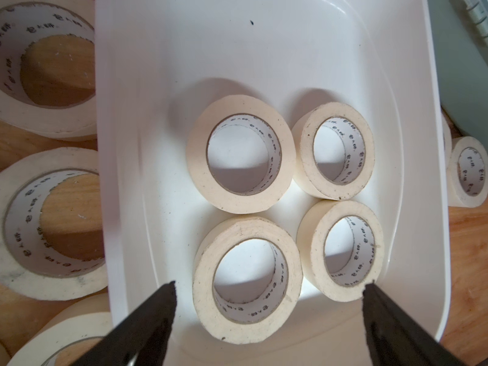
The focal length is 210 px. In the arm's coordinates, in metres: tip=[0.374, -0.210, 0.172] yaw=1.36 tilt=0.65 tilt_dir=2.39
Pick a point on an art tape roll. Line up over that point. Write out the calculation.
Art tape roll: pixel (22, 261)
Where the gripper would land: (224, 241)
Gap right in the picture ~ -0.149 m
Gap up in the picture ~ -0.003 m
Picture right, in the arm's axes = (cos(yaw), sin(yaw)) = (cos(1.36), sin(1.36)) = (0.209, 0.978)
Picture up, in the arm's axes = (-sin(yaw), cos(yaw)) = (-0.978, 0.209)
Move = gap right * picture right + gap up * picture up = -0.149 * (0.209, 0.978) + (-0.003) * (-0.978, 0.209) = (-0.028, -0.146) m
Target = tip + move = (0.374, -0.210) + (-0.028, -0.146) = (0.346, -0.356) m
Length of the move = sqrt((-0.028)**2 + (-0.146)**2) = 0.149 m
Lined up before moving (within 0.02 m)? 0.149 >= 0.02, so no
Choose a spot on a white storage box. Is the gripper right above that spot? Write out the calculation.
White storage box: pixel (300, 54)
Where the gripper would land: (224, 241)
Gap right in the picture ~ 0.106 m
Gap up in the picture ~ 0.221 m
Picture right, in the arm's axes = (cos(yaw), sin(yaw)) = (cos(1.36), sin(1.36)) = (0.209, 0.978)
Picture up, in the arm's axes = (-sin(yaw), cos(yaw)) = (-0.978, 0.209)
Move = gap right * picture right + gap up * picture up = 0.106 * (0.209, 0.978) + 0.221 * (-0.978, 0.209) = (-0.194, 0.150) m
Target = tip + move = (0.374, -0.210) + (-0.194, 0.150) = (0.180, -0.060) m
Length of the move = sqrt((-0.194)**2 + 0.150**2) = 0.245 m
Lined up (within 0.02 m)? 0.245 >= 0.02, so no
